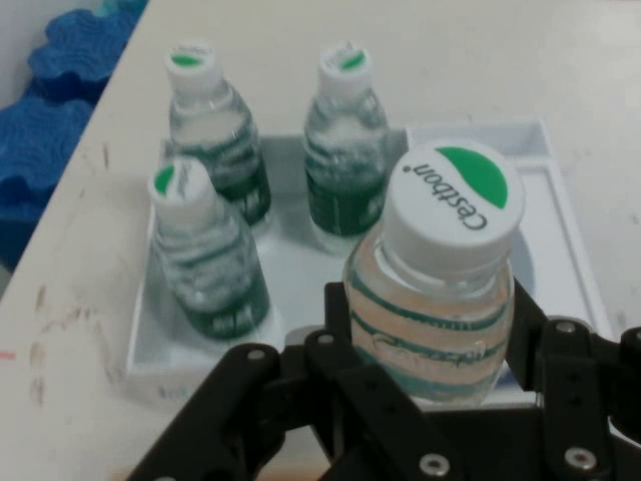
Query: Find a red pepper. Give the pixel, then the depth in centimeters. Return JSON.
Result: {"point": null, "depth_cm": null}
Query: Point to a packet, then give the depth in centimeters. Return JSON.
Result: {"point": null, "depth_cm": null}
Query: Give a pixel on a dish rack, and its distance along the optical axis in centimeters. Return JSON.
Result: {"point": null, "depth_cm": null}
